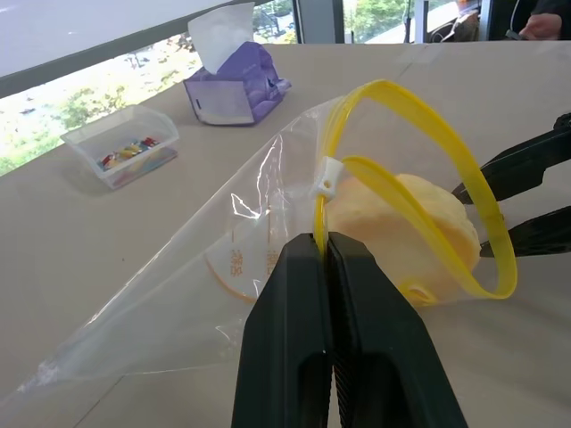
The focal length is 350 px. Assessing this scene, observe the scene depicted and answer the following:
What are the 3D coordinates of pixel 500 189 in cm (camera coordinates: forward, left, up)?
(20.0, -12.3, 1.7)

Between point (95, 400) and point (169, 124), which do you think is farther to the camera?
point (169, 124)

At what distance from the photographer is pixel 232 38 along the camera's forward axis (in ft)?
1.368

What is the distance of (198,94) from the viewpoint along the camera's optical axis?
42.0 centimetres

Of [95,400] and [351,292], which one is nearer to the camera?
[351,292]

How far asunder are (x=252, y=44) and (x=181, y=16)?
22.80 inches

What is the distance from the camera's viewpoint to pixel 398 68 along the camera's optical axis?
0.485m

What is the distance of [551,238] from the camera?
16.9 centimetres

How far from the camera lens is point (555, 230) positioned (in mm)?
167

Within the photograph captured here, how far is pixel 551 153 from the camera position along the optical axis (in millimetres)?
181

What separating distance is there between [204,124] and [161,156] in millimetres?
76

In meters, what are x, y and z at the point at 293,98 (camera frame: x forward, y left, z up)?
(0.460, -0.010, 0.158)

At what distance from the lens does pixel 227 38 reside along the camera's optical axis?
0.411 m

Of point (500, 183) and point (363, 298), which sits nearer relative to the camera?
point (363, 298)

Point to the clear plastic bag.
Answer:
(206, 295)

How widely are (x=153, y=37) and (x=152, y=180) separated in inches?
25.18

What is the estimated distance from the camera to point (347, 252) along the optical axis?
0.079 meters

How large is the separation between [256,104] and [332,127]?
1.092 ft
